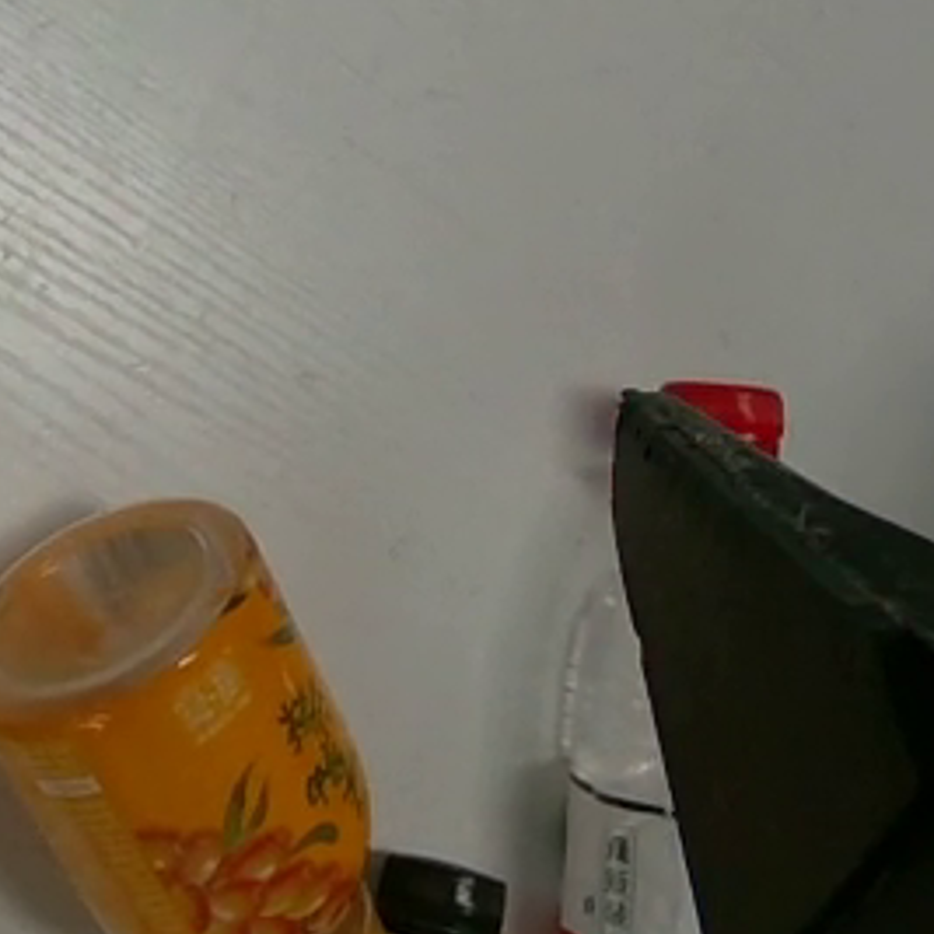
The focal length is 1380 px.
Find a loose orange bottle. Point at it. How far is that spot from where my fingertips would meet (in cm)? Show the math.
Where the fingertips would meet: pixel (225, 420), depth: about 14.9 cm
Loose orange bottle: pixel (180, 781), depth: about 24.0 cm
Ahead = object depth - fingertip depth = 24.0 - 14.9 = 9.1 cm
Right of the fingertips: about -1.1 cm
Down from the fingertips: about 7.4 cm
Distance = sqrt(ahead^2 + right^2 + down^2) = sqrt(9.1^2 + (-1.1)^2 + 7.4^2) = 11.8 cm
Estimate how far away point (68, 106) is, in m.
0.312
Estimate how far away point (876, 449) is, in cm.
41.8
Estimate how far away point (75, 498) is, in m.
0.307
